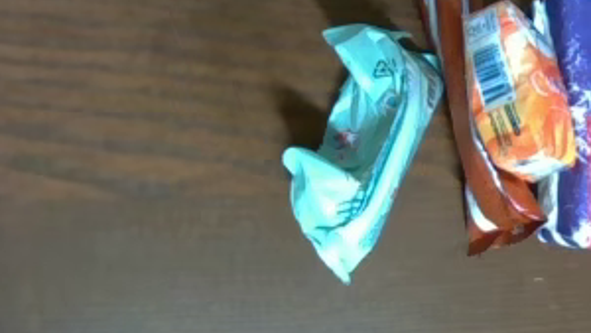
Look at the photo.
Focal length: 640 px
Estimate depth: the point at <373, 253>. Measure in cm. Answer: 33.0cm
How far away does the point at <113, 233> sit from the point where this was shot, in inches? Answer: 12.7in
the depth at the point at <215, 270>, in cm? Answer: 32.5cm
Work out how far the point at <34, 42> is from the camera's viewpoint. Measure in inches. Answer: 13.0in
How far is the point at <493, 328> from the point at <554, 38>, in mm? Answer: 155mm
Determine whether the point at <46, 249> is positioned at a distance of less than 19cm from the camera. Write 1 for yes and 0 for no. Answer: 0
